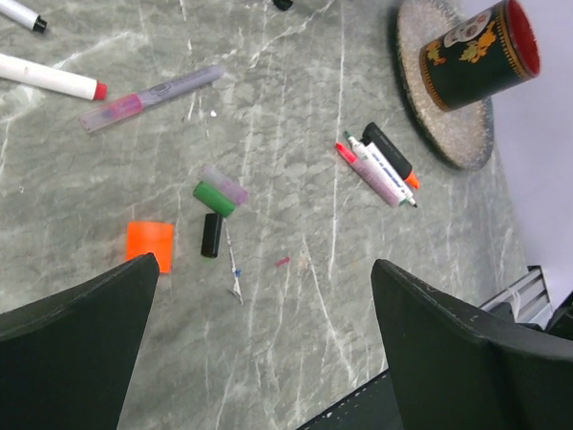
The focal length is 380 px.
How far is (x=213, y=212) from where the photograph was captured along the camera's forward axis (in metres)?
0.276

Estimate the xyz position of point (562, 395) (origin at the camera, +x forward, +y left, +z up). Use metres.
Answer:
(0.053, -0.039, -0.025)

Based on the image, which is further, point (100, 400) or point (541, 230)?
point (541, 230)

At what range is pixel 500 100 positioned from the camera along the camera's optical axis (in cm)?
71.2

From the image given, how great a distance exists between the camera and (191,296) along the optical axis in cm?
25.3

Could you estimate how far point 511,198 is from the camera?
681 mm

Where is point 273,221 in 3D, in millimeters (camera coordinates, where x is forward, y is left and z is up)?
(311, 11, -5)

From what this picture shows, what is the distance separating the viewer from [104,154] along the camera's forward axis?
0.233 metres

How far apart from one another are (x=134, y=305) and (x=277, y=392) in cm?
19.4

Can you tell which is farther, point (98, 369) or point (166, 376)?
point (166, 376)

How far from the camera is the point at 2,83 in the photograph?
8.05 inches

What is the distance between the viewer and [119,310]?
0.115 metres

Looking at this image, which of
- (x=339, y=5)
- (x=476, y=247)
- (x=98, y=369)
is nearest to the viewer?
(x=98, y=369)

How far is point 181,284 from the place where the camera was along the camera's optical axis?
25.0 cm

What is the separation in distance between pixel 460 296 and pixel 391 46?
0.341 metres

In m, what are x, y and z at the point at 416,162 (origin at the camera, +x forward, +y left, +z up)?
(0.480, -0.166, 0.066)

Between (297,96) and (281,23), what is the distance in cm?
7.5

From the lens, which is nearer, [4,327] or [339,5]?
[4,327]

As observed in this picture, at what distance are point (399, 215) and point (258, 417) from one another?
267 mm

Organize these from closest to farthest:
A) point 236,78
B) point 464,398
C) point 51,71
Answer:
point 464,398, point 51,71, point 236,78

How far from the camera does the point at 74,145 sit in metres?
0.222

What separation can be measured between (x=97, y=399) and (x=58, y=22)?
233 mm
